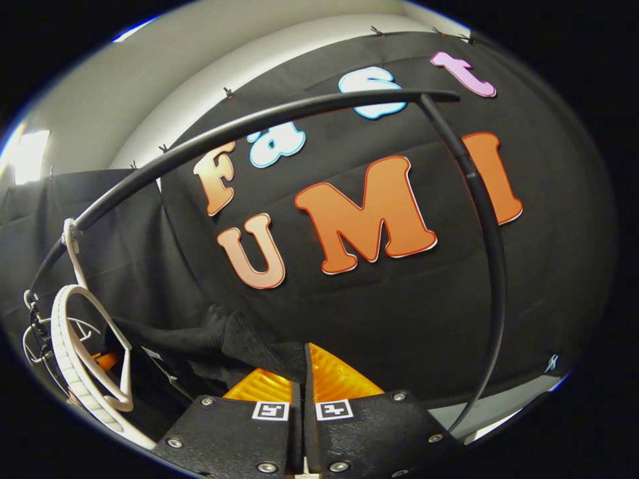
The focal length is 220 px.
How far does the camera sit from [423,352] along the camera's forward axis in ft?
2.105

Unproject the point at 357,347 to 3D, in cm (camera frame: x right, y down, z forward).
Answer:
(16.1, 47.8, 72.9)

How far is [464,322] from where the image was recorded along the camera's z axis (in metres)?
0.564

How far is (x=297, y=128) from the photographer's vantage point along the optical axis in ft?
2.243

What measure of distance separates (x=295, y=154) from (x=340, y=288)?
548 millimetres

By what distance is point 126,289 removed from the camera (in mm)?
731

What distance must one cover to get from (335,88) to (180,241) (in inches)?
45.59

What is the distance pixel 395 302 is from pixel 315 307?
11.21 inches

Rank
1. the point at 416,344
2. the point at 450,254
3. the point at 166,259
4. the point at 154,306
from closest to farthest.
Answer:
the point at 450,254
the point at 416,344
the point at 154,306
the point at 166,259

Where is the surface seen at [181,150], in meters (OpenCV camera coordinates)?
(-0.110, -0.084, 0.132)

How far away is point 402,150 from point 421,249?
13.42 inches

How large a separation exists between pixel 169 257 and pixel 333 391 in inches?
46.88

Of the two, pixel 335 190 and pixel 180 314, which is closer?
pixel 335 190

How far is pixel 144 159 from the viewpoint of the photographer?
3.643ft

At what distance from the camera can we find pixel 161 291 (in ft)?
2.747

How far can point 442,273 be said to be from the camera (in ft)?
1.863

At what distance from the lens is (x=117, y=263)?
733 mm

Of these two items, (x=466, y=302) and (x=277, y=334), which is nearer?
(x=466, y=302)

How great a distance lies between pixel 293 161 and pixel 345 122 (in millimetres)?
245

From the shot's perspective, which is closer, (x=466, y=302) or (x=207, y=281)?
(x=466, y=302)

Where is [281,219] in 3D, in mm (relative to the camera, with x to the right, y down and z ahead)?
(-130, -80, 728)

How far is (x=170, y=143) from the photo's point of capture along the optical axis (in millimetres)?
992

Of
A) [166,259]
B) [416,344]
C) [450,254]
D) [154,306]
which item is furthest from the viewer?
[166,259]
